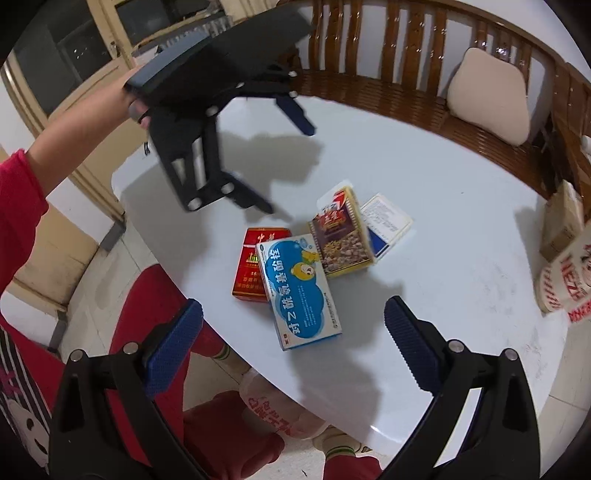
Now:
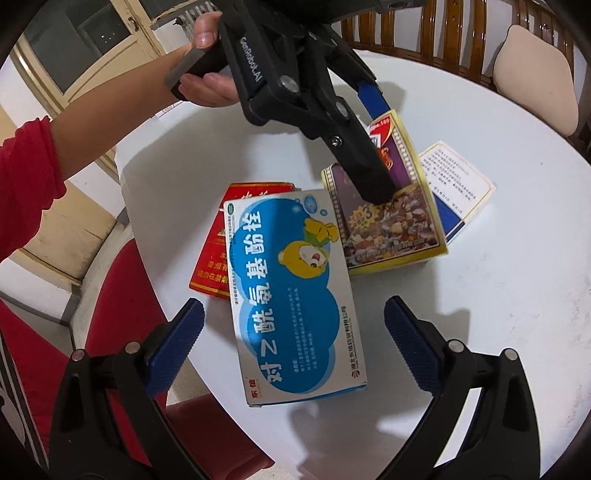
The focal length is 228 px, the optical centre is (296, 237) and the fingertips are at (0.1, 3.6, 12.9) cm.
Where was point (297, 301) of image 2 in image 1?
[303, 292]
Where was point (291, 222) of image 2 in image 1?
[295, 253]
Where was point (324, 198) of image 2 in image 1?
[310, 238]
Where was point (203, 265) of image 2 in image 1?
[240, 280]
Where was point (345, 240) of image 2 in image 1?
[322, 260]
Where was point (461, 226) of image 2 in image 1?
[387, 248]
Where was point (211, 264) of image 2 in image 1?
[245, 279]
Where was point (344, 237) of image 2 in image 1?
[321, 258]
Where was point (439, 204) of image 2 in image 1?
[373, 236]
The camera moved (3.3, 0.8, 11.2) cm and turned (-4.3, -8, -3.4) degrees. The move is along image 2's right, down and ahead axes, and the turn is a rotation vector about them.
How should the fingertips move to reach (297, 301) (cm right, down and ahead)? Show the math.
Match in image 1: (303, 292)
Lens distortion: small
With the camera's turn undone = (303, 292) rotated by (4.3, 8, 3.4) degrees = (332, 276)
Disparity in x = 332 - 297 = 35 px
Pixels from centre = 332 - 296 = 36 px
Depth = (focal length · move right - pixels from centre · move ahead) / disparity = (228 · 3.3 - 36 · 11.2) / 35 = (752.4 - 403.2) / 35 = 349.2 / 35 = 10.0 cm
Right of the camera = (x - centre x) · depth / focal length = (297 - 296) · 10.0 / 228 = 0.0 cm
Down from the camera = (y - centre y) · depth / focal length = (301 - 237) · 10.0 / 228 = 2.8 cm
From the fingertips = (right, down, depth) - fingertips = (0.0, 2.8, 10.0) - (0.1, 3.6, 12.9) = (-0.1, -0.8, -2.9) cm
Would closing now pinch that exact spot? maybe
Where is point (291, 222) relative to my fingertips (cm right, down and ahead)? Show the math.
Match in image 1: (295, 253)
Lens distortion: small
With the camera's turn undone = (295, 253) rotated by (4.3, 8, 3.4) degrees = (327, 237)
Disparity in x = 327 - 291 = 36 px
Pixels from centre = 327 - 296 = 31 px
Depth = (focal length · move right - pixels from centre · move ahead) / disparity = (228 · 3.3 - 31 · 11.2) / 36 = (752.4 - 347.2) / 36 = 405.2 / 36 = 11.3 cm
Right of the camera = (x - centre x) · depth / focal length = (291 - 296) · 11.3 / 228 = -0.2 cm
Down from the camera = (y - centre y) · depth / focal length = (222 - 237) · 11.3 / 228 = -0.7 cm
From the fingertips = (right, down, depth) - fingertips = (-0.2, -0.7, 11.3) - (0.1, 3.6, 12.9) = (-0.3, -4.3, -1.6) cm
Would closing now pinch that exact spot? no
